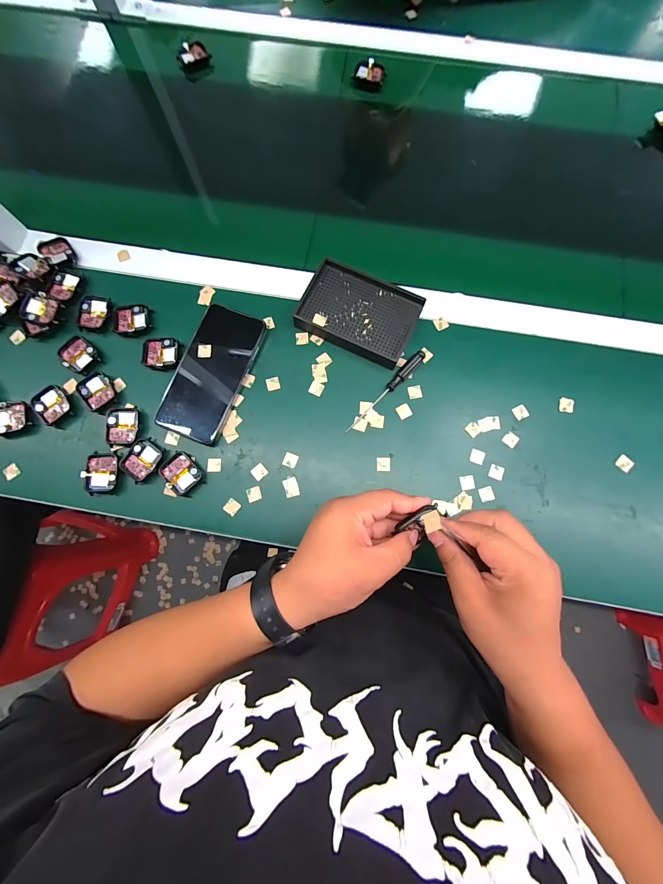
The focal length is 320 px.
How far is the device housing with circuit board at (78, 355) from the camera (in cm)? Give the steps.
Edge pixels: (65, 342), (90, 369)
Physical size ≈ 4.4 cm
Apparent size = √((90 − 65)² + (369 − 342)²) = 37 px
Depth = focal length × physical size / apparent size = 320 × 4.4 / 37 = 38.1 cm
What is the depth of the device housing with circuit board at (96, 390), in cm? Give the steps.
Edge pixels: (86, 377), (107, 406)
Physical size ≈ 4.2 cm
Apparent size = √((107 − 86)² + (406 − 377)²) = 36 px
Depth = focal length × physical size / apparent size = 320 × 4.2 / 36 = 37.3 cm
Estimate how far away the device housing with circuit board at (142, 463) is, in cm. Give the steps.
Edge pixels: (156, 444), (130, 478)
Physical size ≈ 4.8 cm
Apparent size = √((156 − 130)² + (478 − 444)²) = 43 px
Depth = focal length × physical size / apparent size = 320 × 4.8 / 43 = 35.7 cm
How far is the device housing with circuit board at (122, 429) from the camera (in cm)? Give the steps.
Edge pixels: (125, 407), (125, 447)
Physical size ≈ 4.6 cm
Apparent size = 447 − 407 = 40 px
Depth = focal length × physical size / apparent size = 320 × 4.6 / 40 = 36.8 cm
